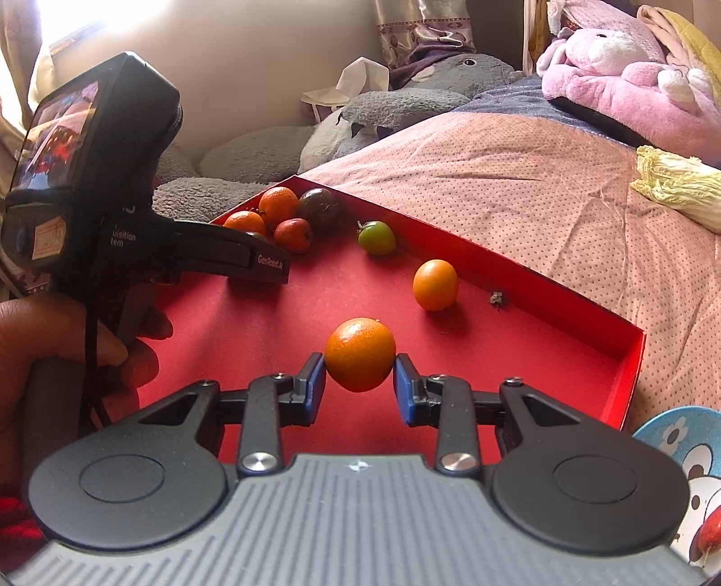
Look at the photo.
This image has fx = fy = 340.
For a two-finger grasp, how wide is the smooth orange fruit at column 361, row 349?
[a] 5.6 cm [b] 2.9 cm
b
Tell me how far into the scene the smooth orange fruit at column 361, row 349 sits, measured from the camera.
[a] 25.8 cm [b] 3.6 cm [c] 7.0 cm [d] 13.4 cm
d
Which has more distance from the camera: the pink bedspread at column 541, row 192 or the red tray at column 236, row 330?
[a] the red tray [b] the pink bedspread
b
